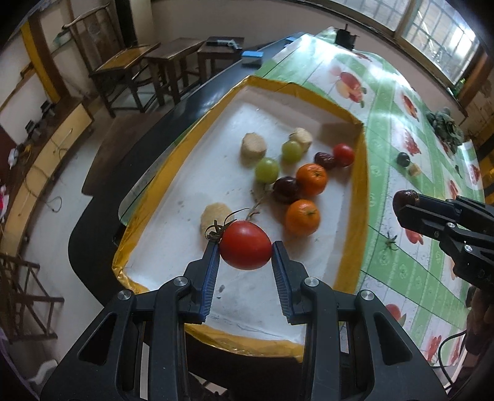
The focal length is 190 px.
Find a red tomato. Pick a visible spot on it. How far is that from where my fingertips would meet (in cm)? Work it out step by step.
Where the fingertips would meet: pixel (244, 251), depth ~ 13.1 cm
Red tomato: pixel (246, 248), depth ~ 10.8 cm
Ahead = object depth - fingertip depth = 10.8 - 13.1 = -2.3 cm
Right of the fingertips ~ 0.1 cm
Down from the fingertips ~ -0.8 cm
Distance = sqrt(ahead**2 + right**2 + down**2) = sqrt((-2.3)**2 + 0.1**2 + (-0.8)**2) = 2.4 cm
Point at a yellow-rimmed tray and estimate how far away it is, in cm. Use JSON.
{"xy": [204, 170], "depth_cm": 20.2}
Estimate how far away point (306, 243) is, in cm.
18.8
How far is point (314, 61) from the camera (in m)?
0.29
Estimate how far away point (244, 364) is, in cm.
13.2
